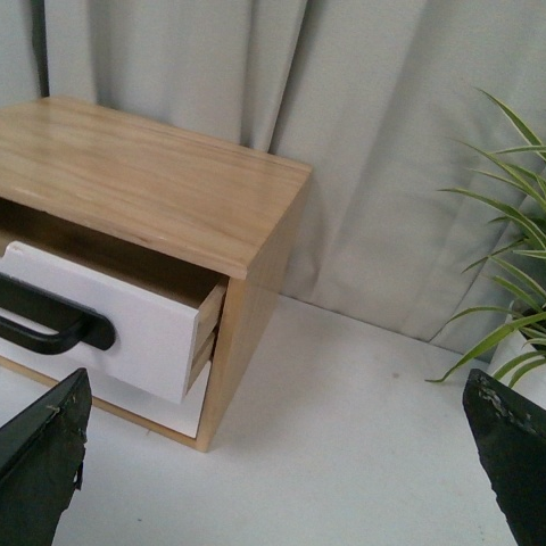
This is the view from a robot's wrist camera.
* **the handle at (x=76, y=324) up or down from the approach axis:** down
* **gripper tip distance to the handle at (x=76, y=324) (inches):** 8.7
